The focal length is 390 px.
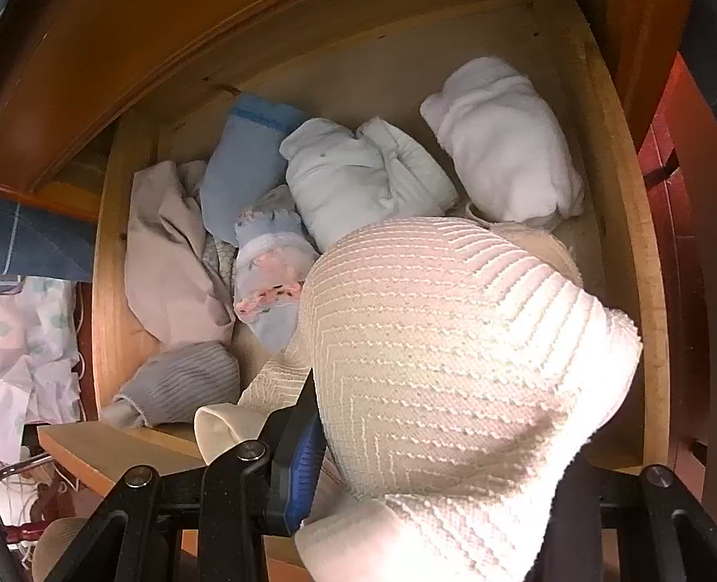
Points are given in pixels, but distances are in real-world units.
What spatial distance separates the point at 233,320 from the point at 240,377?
42 mm

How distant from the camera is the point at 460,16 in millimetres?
224

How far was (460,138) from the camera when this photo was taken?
173 mm

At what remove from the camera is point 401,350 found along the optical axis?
0.263 feet

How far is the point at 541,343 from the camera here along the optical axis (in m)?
0.071

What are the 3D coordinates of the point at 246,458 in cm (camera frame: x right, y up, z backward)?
(-2.6, -3.8, -7.9)

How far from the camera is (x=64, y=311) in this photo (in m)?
0.901

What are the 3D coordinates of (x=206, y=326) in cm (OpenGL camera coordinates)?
(-10.9, -2.6, -26.2)

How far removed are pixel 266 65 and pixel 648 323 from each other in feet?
1.067

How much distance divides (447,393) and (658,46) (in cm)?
17.2

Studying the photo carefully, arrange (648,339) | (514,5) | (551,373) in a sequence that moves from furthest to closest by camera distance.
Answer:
(514,5), (648,339), (551,373)

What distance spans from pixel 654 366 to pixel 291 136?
22.3 cm

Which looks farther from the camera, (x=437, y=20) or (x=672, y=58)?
(x=437, y=20)

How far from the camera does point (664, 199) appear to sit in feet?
1.189

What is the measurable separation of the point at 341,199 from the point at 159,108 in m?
0.260

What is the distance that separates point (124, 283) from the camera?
0.964 feet

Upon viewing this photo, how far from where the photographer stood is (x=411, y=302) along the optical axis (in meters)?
0.083

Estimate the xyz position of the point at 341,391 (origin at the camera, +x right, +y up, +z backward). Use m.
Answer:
(-0.004, -0.024, -0.089)

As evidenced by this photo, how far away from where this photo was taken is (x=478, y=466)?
66 mm

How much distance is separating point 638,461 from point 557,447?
0.282 feet

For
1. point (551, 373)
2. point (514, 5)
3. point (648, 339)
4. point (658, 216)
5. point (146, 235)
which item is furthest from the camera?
point (658, 216)

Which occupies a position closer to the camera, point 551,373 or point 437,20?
point 551,373

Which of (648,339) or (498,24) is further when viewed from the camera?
(498,24)
